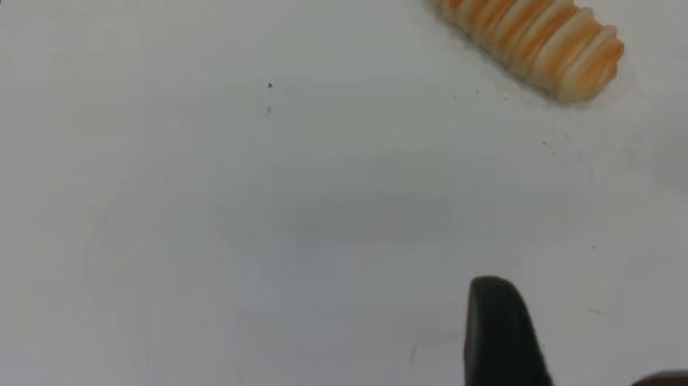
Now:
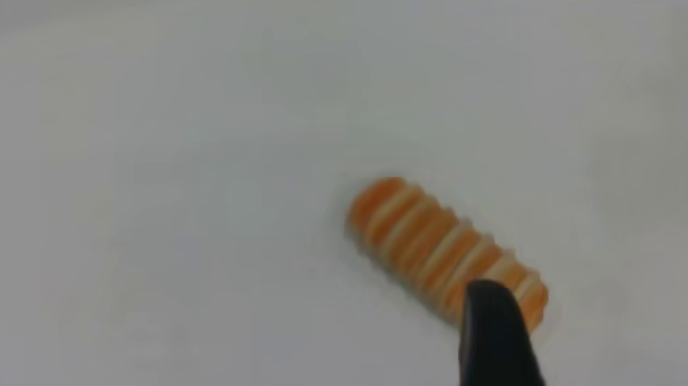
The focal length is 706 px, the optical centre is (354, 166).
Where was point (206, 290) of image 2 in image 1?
[300, 54]
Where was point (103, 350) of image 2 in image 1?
[213, 98]
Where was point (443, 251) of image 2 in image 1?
[519, 7]
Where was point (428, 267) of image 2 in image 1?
[504, 23]
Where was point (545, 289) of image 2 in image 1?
[620, 44]
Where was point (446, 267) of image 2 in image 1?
[522, 21]
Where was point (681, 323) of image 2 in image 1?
out of view
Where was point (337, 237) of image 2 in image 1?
[417, 12]
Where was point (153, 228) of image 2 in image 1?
[250, 5]
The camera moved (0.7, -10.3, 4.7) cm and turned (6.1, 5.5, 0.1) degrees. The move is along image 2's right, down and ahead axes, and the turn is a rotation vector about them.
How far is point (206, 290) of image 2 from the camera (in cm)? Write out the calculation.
Same point in image 1: (300, 54)
Lens distortion: small
Corrected for the turn = (300, 54) rotated by (-6.1, -5.5, -0.1) degrees = (232, 129)
Disparity in y = 129 - 290 = -161 px
Pixels from centre = 129 - 166 = -37 px
Depth = (focal length * move down - pixels from centre * move ahead) / disparity = (706 * (-10.3) - (-37) * 4.7) / (-161) = (-7271.8 - (-173.9)) / (-161) = -7097.9 / (-161) = 44.1 cm
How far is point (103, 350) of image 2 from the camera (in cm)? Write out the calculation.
Same point in image 1: (213, 98)
Lens distortion: small
Corrected for the turn = (213, 98) rotated by (-6.1, -5.5, -0.1) degrees = (142, 173)
Disparity in y = 173 - 350 = -177 px
Pixels from centre = 173 - 166 = 7 px
Depth = (focal length * move down - pixels from centre * move ahead) / disparity = (706 * (-10.3) - 7 * 4.7) / (-177) = (-7271.8 - 32.9) / (-177) = -7304.7 / (-177) = 41.3 cm
